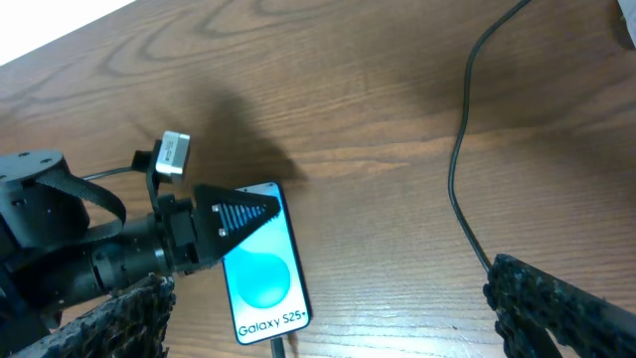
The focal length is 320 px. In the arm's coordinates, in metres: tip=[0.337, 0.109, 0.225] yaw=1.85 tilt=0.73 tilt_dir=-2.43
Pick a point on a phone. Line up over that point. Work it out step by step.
Phone: at (270, 308)
Spot straight below the gripper: (402, 265)
Offset right in the picture ≈ -0.137 m
Offset up in the picture ≈ -0.047 m
Picture right, in the arm's axes = (cos(yaw), sin(yaw)) = (cos(1.85), sin(1.85)) = (-0.276, 0.961)
Picture up, in the arm's axes = (-sin(yaw), cos(yaw)) = (-0.961, -0.276)
Move = offset right · picture right + offset up · picture up = -0.137 · (-0.276, 0.961) + (-0.047) · (-0.961, -0.276) = (0.083, -0.119) m
Goal = tip + move = (0.337, 0.109) + (0.083, -0.119) = (0.420, -0.010) m
Distance to move = √(0.083² + (-0.119)²) = 0.145 m
Lined up before the move (within 0.02 m)? 0.145 ≥ 0.02, so no
